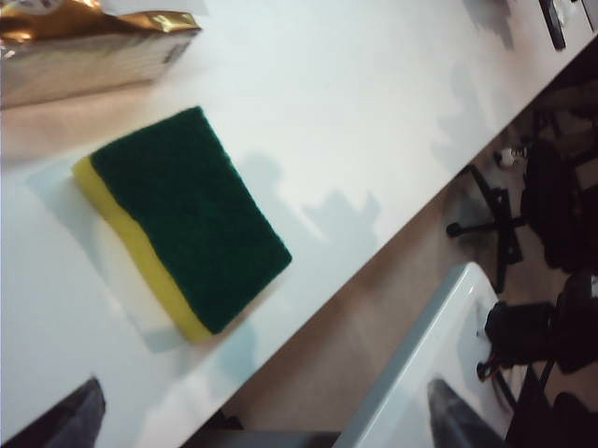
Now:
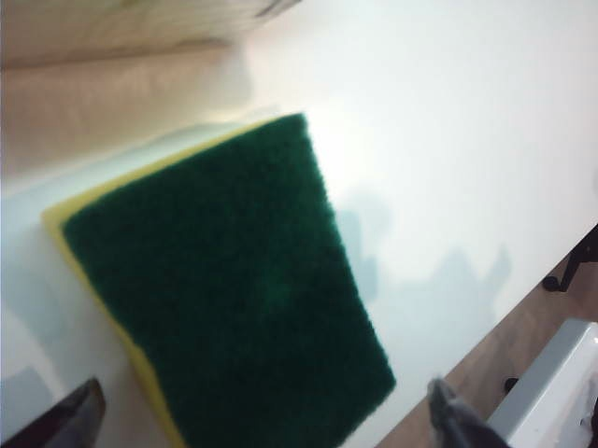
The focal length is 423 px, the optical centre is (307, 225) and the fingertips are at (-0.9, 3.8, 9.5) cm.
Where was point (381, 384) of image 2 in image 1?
[282, 257]
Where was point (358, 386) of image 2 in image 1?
[267, 257]
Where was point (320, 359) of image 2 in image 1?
[238, 239]
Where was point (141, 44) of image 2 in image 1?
[107, 83]
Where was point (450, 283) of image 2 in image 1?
[335, 214]
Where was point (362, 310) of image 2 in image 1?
[260, 214]
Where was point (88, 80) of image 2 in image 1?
[80, 106]
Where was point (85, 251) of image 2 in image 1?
[101, 168]
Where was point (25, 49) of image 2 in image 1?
[54, 87]
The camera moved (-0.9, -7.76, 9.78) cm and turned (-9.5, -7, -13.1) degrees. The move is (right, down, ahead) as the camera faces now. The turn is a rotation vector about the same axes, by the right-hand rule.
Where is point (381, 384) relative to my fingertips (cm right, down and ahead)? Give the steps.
In image 1: (282, 257)
Lens distortion: small
With the camera's turn undone = (282, 257) rotated by (9.5, 7, 13.1) degrees = (335, 187)
Disparity in y = 187 − 384 = -197 px
Pixels from centre = 187 − 225 = -38 px
Depth = (focal length × move down − pixels from centre × move ahead) ÷ disparity = (423 × (-7.76) − (-38) × 9.78) ÷ (-197) = (-3282.48 − (-371.64)) ÷ (-197) = -2910.84 ÷ (-197) = 14.8 cm
Right of the camera = (x − centre x) × depth ÷ focal length = (381 − 307) × 14.8 ÷ 423 = 2.6 cm
Down from the camera = (y − centre y) × depth ÷ focal length = (384 − 225) × 14.8 ÷ 423 = 5.6 cm
Offset = (right, down, depth) − fingertips = (2.6, 5.6, 14.8) − (-0.9, 3.8, 9.5) = (3.5, 1.8, 5.3) cm
Between the fingers? no
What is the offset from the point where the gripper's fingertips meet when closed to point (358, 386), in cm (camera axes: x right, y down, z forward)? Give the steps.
In image 1: (267, 257)
Lens distortion: small
With the camera's turn undone = (267, 257) rotated by (9.5, 7, 13.1) degrees = (320, 183)
Disparity in y = 183 − 386 = -203 px
Pixels from centre = 183 − 225 = -42 px
Depth = (focal length × move down − pixels from centre × move ahead) ÷ disparity = (423 × (-7.76) − (-42) × 9.78) ÷ (-203) = (-3282.48 − (-410.76)) ÷ (-203) = -2871.72 ÷ (-203) = 14.1 cm
Right of the camera = (x − centre x) × depth ÷ focal length = (358 − 307) × 14.1 ÷ 423 = 1.7 cm
Down from the camera = (y − centre y) × depth ÷ focal length = (386 − 225) × 14.1 ÷ 423 = 5.4 cm
Offset = (right, down, depth) − fingertips = (1.7, 5.4, 14.1) − (-0.9, 3.8, 9.5) = (2.6, 1.6, 4.6) cm
Between the fingers? no
